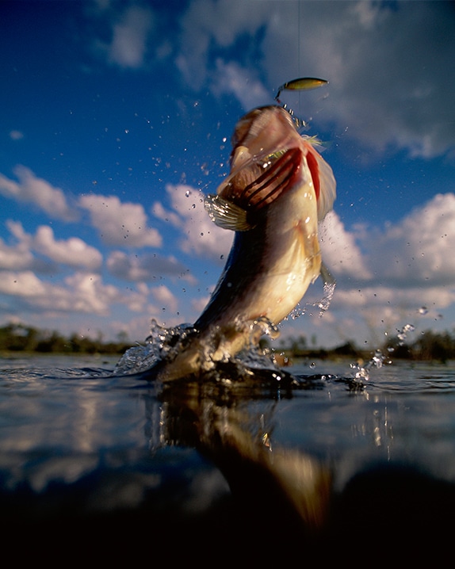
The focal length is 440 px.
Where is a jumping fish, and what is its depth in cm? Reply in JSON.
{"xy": [262, 238], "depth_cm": 56.7}
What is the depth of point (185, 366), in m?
0.512
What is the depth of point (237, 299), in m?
0.542
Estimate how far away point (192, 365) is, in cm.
51.3
